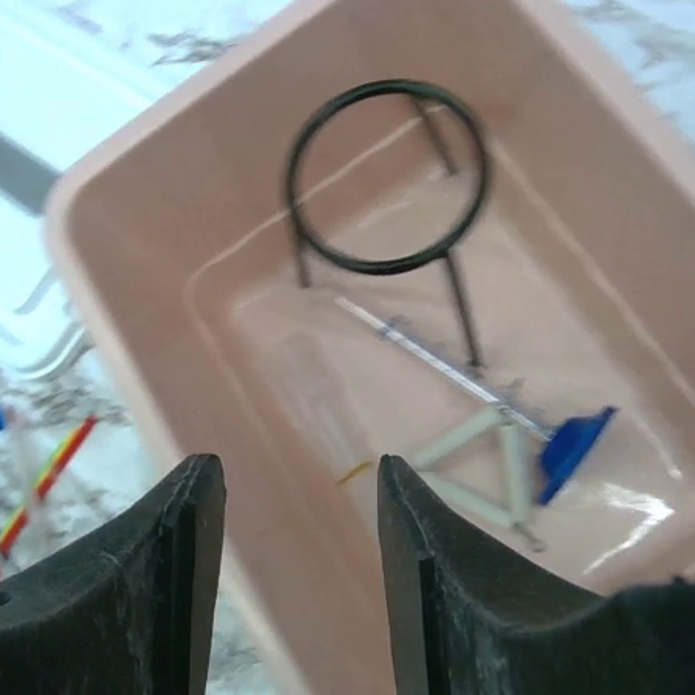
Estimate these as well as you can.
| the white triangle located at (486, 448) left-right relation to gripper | right |
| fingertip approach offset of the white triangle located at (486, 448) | 11.8 centimeters |
